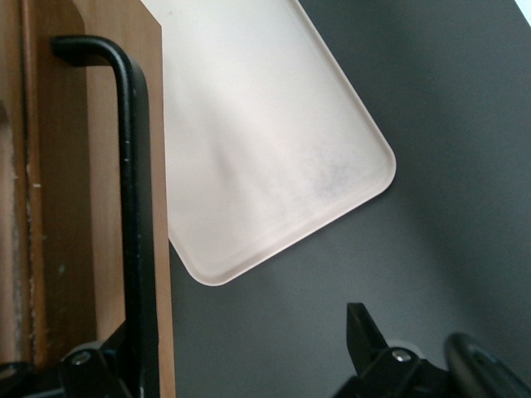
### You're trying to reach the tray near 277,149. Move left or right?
Right.

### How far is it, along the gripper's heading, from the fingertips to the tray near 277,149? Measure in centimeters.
22.4 cm.

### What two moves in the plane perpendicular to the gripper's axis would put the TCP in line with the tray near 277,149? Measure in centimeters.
Right 1.7 cm, up 8.2 cm.

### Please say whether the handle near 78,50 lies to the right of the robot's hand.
No.

